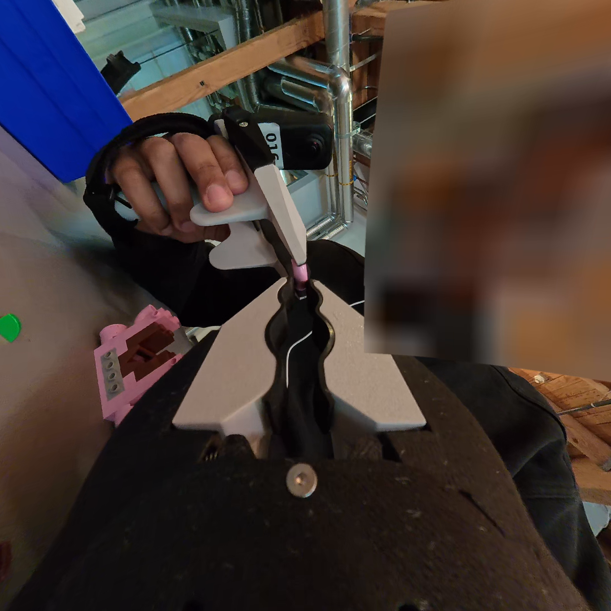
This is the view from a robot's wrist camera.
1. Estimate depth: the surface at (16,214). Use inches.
About 6.8 inches.
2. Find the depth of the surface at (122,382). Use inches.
About 5.4 inches.
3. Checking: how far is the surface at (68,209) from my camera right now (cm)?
About 25.8 centimeters.
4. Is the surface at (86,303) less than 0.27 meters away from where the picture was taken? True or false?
True.
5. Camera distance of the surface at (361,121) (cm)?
About 281.7 centimeters.
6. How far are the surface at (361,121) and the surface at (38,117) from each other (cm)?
About 328.2 centimeters.
